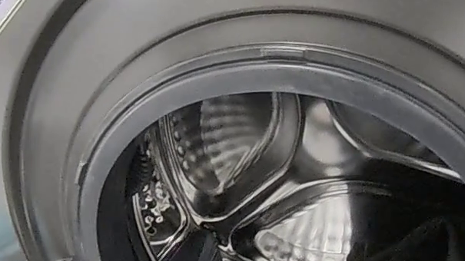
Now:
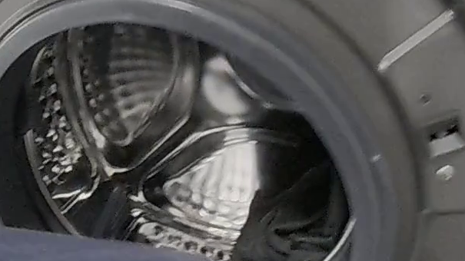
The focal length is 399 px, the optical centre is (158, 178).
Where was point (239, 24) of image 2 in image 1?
[407, 98]
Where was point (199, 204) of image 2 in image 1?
[288, 253]
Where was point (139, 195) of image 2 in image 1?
[227, 245]
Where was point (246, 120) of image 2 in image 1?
[346, 170]
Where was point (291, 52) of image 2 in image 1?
[461, 128]
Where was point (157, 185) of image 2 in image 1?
[248, 235]
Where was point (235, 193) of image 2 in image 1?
[334, 245]
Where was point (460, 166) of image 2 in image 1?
out of view
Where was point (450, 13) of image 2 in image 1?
out of view
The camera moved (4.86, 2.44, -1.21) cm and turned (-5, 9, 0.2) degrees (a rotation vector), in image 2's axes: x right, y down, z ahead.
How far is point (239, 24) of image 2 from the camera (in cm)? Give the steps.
Same point in image 1: (407, 98)
Lens distortion: too large to triangulate
Depth by eye ~ 18.9 cm
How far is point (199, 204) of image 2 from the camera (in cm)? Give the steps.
Same point in image 1: (288, 253)
Lens distortion: too large to triangulate
Depth by eye ~ 61.9 cm
